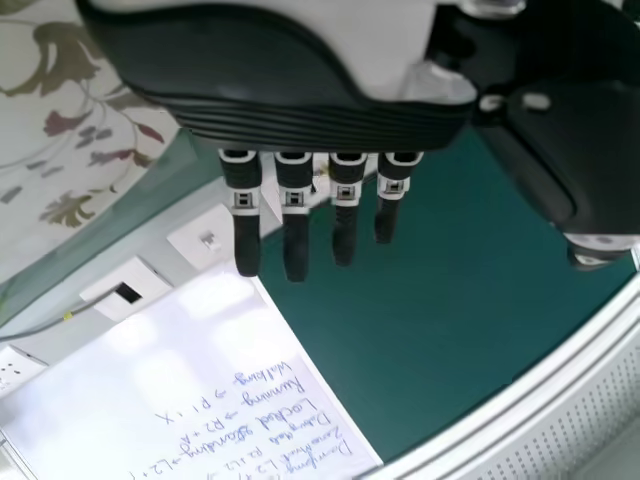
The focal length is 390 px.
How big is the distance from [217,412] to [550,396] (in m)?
0.515

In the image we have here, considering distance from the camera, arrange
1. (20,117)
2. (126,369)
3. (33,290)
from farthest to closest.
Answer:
(126,369), (33,290), (20,117)

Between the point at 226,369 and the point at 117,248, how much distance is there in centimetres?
21.0

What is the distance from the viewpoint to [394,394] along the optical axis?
50.0 centimetres

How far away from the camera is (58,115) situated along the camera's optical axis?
12.8cm

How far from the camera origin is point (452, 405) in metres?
0.509

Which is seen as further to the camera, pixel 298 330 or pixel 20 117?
pixel 298 330

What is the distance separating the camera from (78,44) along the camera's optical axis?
10.2 cm

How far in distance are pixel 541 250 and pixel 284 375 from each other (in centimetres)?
41.9

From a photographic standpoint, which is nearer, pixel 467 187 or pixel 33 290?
pixel 33 290

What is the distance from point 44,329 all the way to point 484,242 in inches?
23.65

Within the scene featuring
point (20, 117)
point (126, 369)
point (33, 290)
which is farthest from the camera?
point (126, 369)

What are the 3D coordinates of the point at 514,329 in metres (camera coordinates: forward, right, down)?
(0.527, 0.277, 0.155)

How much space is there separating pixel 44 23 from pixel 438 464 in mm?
636

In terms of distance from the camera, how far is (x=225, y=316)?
480 mm

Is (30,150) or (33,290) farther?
(33,290)

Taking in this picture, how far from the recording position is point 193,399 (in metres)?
0.473

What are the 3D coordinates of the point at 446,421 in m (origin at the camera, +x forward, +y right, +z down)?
(0.507, 0.172, 0.286)

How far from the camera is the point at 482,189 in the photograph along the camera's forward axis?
0.543m

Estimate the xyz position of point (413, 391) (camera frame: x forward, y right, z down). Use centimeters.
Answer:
(50.3, 11.8, 23.1)

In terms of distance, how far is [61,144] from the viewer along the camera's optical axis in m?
0.149

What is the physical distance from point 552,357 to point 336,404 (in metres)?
0.350

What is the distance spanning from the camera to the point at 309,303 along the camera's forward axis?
49.3 cm
